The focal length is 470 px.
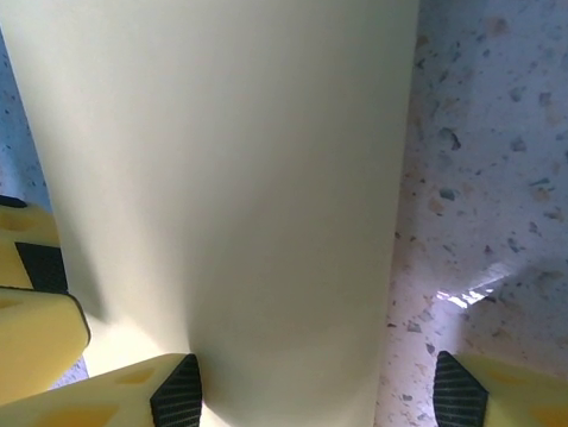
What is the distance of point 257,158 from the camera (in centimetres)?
8.0

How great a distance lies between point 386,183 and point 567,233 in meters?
0.032

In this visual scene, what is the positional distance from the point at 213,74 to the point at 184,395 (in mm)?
57

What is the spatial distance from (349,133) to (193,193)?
1.17 inches

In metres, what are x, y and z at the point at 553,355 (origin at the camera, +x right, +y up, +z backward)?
(0.050, -0.026, -0.084)

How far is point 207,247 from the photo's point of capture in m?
0.089

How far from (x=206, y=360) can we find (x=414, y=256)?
4.9 centimetres

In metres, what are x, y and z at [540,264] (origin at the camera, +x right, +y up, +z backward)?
(0.045, -0.009, -0.080)

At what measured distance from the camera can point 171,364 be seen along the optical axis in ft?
0.275

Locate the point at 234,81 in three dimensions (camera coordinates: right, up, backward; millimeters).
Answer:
(-8, 21, -75)

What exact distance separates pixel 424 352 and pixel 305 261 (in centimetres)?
3.6

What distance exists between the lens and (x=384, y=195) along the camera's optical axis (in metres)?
0.088

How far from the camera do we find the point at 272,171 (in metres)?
0.081

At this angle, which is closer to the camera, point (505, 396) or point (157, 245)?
point (505, 396)

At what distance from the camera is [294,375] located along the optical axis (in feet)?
0.327

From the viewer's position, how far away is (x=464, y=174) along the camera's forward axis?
82 millimetres

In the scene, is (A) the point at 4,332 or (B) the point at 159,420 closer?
(B) the point at 159,420

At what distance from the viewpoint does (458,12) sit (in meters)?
0.074

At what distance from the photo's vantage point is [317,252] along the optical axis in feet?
0.289

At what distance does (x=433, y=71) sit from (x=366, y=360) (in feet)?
0.206

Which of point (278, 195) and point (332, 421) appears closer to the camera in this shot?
point (278, 195)
